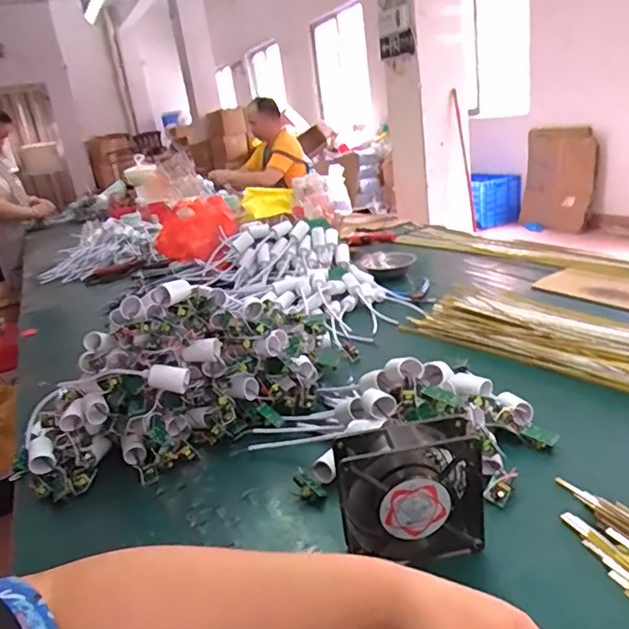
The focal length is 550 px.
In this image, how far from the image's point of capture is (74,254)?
202.4 cm

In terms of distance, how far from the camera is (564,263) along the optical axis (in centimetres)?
122.5

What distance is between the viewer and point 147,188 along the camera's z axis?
274.6 cm

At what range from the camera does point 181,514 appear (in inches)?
23.21

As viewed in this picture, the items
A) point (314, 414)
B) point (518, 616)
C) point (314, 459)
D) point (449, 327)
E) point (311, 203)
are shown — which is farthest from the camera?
point (311, 203)

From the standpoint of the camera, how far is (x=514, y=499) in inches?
21.45

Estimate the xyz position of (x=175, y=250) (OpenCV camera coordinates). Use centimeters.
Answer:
(-41.6, -19.0, 164.1)

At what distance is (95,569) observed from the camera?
1.135 feet

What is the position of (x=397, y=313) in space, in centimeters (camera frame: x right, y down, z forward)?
(17.5, -0.2, 115.3)

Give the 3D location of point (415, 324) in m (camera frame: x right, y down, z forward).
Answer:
(0.183, 0.018, 0.996)

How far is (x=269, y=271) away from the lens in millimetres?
1228

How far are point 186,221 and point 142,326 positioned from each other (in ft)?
3.132

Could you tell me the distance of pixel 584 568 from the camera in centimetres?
45.4

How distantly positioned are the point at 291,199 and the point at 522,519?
4.880 ft

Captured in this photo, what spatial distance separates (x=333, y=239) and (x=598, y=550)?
2.987 feet

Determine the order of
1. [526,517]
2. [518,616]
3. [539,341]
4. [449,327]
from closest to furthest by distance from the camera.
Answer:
[518,616]
[526,517]
[539,341]
[449,327]

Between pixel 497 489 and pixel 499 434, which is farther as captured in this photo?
pixel 499 434

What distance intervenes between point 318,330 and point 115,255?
4.178 feet

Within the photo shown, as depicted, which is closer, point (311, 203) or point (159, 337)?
point (159, 337)

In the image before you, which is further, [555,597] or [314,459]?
[314,459]

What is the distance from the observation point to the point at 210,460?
2.238 feet

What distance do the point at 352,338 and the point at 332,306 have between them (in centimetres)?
15.5

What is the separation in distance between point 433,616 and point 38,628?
22.2 cm
